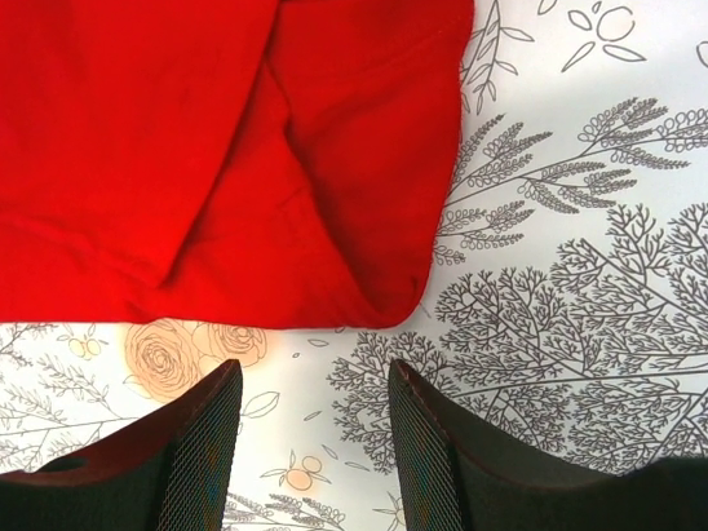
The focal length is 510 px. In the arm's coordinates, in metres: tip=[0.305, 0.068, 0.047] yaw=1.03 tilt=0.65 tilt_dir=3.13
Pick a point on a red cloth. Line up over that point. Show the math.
Red cloth: pixel (204, 155)
Spot straight below the gripper: (352, 330)
Gap right in the image ≈ -0.049 m
Gap up in the image ≈ 0.059 m
Image right, in the arm's axes = (cos(yaw), sin(yaw)) = (cos(1.03), sin(1.03)) = (0.515, 0.857)
Image up, in the arm's axes = (-sin(yaw), cos(yaw)) = (-0.857, 0.515)
Move = gap right * image right + gap up * image up = -0.049 * (0.515, 0.857) + 0.059 * (-0.857, 0.515) = (-0.076, -0.012) m
Goal = tip + move = (0.305, 0.068) + (-0.076, -0.012) = (0.229, 0.056) m
Distance to move = sqrt((-0.076)^2 + (-0.012)^2) = 0.077 m
Lined up already (within 0.02 m)? 0.077 >= 0.02, so no
